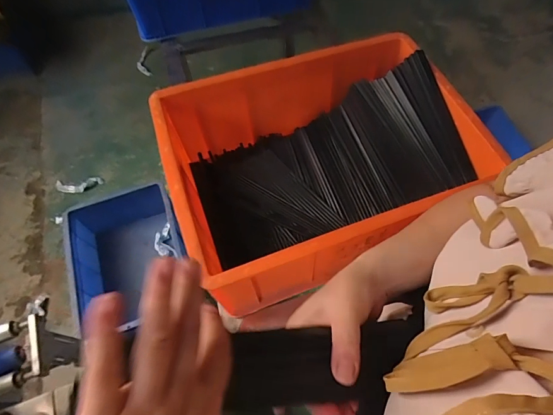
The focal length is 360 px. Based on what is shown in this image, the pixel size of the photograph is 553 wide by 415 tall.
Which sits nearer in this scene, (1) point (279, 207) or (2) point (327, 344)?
(2) point (327, 344)

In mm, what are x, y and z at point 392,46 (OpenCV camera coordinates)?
(220, -305, 667)

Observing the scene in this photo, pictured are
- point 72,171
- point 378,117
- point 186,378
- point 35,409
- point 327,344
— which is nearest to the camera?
point 186,378

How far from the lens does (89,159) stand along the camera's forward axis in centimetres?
174.7

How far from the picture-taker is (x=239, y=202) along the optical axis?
2.104 ft

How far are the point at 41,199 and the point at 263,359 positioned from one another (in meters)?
1.742

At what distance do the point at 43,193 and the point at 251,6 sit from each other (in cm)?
123.9

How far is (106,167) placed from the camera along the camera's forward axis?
1.741 metres

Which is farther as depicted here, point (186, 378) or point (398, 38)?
point (398, 38)

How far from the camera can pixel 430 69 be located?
59.0 centimetres

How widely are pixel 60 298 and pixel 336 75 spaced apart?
1.375m

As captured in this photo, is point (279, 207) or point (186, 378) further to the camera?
point (279, 207)

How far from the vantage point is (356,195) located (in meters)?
0.618

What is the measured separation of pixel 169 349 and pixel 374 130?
520 mm

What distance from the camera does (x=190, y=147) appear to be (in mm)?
690

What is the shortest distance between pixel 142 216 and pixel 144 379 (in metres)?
1.395

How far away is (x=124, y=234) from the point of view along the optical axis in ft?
4.957

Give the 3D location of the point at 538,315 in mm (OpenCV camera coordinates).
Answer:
(149, 62, 193)

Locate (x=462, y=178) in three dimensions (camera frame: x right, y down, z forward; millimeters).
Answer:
(297, -46, 553)

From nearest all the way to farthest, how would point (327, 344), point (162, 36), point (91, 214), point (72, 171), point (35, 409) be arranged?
point (327, 344)
point (35, 409)
point (162, 36)
point (91, 214)
point (72, 171)

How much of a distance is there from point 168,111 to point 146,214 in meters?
0.974

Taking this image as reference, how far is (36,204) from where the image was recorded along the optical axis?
165.8 cm

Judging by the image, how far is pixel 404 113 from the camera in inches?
23.68
